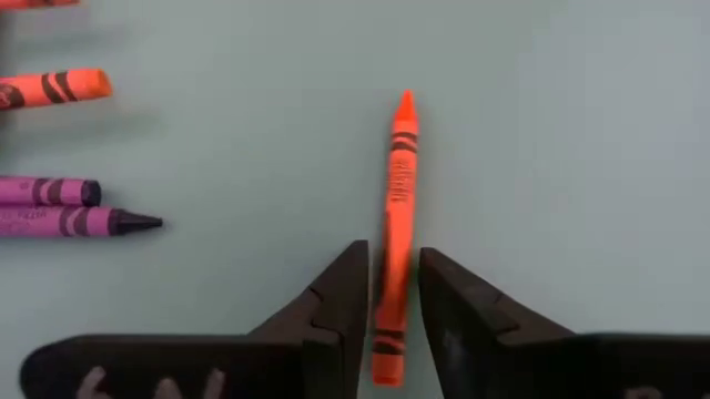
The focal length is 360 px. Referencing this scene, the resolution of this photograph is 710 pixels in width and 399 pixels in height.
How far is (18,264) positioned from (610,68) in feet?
0.632

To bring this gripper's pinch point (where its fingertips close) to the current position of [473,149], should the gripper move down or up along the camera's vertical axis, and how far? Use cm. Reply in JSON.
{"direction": "up", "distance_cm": 3.5}

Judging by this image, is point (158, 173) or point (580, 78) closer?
point (158, 173)

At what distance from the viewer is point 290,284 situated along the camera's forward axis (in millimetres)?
95

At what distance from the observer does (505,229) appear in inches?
4.09

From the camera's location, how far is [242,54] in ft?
0.368

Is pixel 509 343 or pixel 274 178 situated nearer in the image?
pixel 509 343

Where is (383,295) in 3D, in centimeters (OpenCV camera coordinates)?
(0.7, 2.6, 10.0)

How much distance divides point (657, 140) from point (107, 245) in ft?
0.570

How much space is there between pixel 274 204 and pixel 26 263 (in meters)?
0.064

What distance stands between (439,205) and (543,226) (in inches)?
1.24

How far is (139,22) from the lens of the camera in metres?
0.112

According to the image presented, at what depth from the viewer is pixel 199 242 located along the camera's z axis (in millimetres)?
96

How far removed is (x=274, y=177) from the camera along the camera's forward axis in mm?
102

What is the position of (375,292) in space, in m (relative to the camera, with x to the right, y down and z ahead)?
(0.005, 0.026, 0.103)

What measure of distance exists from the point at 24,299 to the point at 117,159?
0.135 feet

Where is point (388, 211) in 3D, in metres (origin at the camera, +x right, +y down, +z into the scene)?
(0.009, 0.003, 0.103)

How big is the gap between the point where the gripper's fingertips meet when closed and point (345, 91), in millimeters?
55

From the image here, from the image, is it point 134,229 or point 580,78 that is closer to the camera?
point 134,229

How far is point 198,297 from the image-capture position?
0.092 meters

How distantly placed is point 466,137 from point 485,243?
0.110ft

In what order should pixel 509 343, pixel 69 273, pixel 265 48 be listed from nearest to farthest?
pixel 509 343 < pixel 69 273 < pixel 265 48

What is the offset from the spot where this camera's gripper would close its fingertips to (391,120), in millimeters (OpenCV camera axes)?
(0, -44, 2)

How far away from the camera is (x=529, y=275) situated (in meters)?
0.101

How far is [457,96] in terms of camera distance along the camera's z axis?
0.382ft

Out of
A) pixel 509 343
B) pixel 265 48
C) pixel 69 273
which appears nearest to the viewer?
pixel 509 343

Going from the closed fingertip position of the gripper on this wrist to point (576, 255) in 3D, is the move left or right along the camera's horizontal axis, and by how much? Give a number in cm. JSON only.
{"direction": "right", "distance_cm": 5.3}
